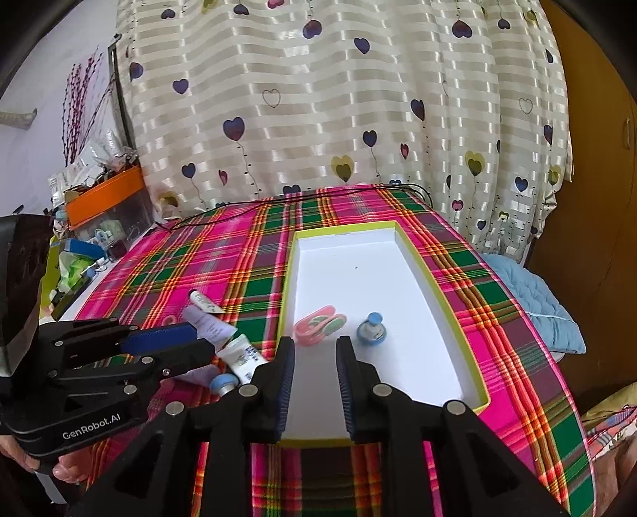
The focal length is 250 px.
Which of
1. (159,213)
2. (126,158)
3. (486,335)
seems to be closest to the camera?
(486,335)

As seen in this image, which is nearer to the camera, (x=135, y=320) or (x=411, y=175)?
(x=135, y=320)

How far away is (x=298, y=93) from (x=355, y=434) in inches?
26.24

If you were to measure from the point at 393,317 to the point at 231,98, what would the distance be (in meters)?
0.616

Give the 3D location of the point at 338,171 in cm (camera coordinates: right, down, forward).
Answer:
(6.0, -28.9, 60.7)

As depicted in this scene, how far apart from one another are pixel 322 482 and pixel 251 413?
11.7 cm

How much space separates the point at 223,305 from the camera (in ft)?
0.972

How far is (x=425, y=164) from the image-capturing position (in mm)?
601

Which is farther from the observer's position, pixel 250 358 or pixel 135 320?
pixel 135 320

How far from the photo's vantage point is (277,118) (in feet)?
1.664

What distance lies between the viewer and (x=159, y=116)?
444 mm

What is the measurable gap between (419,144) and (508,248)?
0.518m

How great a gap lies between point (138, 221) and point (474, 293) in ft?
2.842

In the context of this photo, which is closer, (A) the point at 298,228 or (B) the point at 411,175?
(A) the point at 298,228

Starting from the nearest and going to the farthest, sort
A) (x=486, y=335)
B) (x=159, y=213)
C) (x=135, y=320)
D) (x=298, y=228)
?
(x=486, y=335) → (x=135, y=320) → (x=298, y=228) → (x=159, y=213)

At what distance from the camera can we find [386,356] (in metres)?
0.206

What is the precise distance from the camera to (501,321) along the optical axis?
206mm

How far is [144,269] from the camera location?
423 millimetres

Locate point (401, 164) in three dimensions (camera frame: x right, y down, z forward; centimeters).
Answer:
(24.1, -32.9, 60.9)

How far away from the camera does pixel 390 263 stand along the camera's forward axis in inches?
12.31

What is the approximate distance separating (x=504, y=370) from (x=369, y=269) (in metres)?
0.204

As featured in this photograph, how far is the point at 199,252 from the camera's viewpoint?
42.9 centimetres

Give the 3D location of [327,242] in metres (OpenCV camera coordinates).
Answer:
(0.016, -0.054, 0.357)
